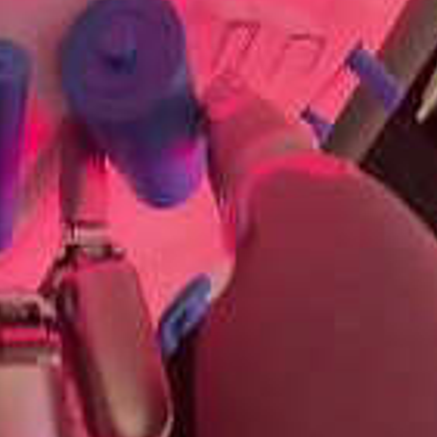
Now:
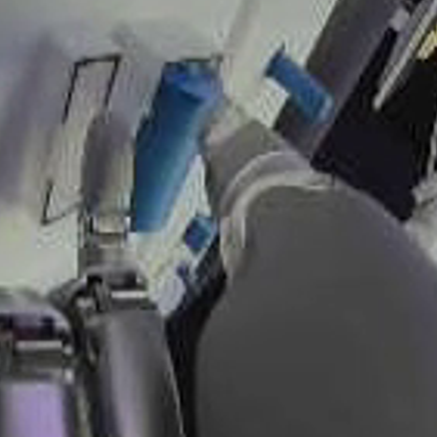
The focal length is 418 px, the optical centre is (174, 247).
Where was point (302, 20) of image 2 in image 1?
[376, 19]
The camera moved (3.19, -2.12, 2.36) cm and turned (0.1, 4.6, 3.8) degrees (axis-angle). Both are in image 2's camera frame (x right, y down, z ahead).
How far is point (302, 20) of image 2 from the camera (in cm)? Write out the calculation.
Same point in image 1: (376, 19)
Lens distortion: too large to triangulate
Depth by eye: about 26.0 cm
